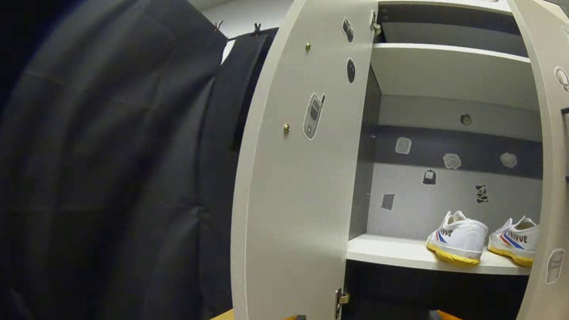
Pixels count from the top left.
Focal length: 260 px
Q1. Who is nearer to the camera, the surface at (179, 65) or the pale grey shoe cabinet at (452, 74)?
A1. the pale grey shoe cabinet at (452, 74)

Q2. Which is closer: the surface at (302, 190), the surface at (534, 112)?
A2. the surface at (302, 190)

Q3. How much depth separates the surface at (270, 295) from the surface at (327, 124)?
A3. roughly 9.9 centimeters

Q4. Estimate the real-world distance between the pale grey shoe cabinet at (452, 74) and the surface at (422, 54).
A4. roughly 10.3 centimeters

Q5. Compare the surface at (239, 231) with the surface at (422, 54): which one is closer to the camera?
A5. the surface at (239, 231)

